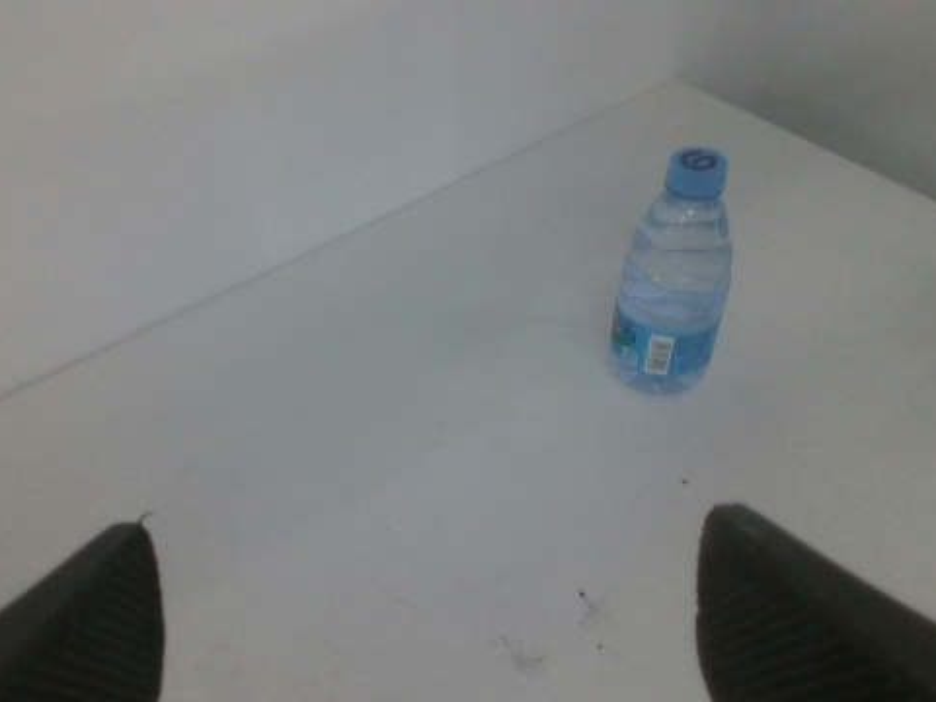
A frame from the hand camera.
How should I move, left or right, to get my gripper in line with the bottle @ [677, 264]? Right
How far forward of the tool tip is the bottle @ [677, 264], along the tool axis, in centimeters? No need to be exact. 38 cm
